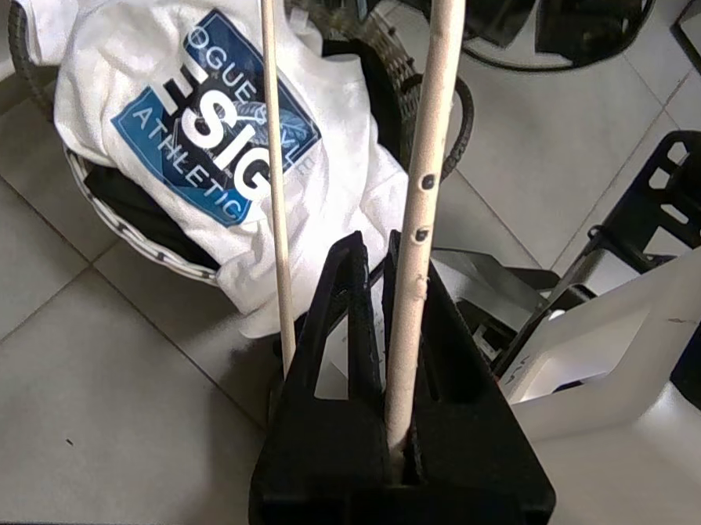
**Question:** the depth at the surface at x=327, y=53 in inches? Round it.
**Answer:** around 23 inches

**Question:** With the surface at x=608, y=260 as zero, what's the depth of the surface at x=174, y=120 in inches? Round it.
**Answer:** around -9 inches

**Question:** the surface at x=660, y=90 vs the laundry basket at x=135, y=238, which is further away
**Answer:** the surface at x=660, y=90

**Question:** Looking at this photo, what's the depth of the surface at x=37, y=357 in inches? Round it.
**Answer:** around 27 inches

